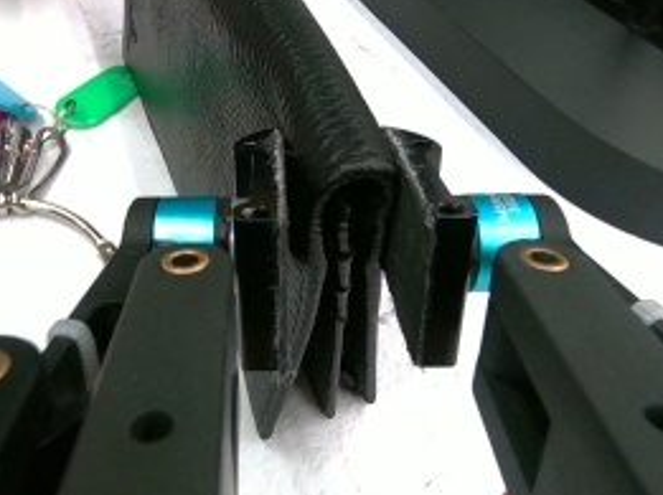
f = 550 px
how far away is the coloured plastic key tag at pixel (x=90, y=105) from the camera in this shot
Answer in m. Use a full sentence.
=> The camera is separated from the coloured plastic key tag at pixel (x=90, y=105) by 0.223 m.
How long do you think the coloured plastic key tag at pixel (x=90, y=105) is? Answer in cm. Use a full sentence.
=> The overall length of the coloured plastic key tag at pixel (x=90, y=105) works out to 3.4 cm.
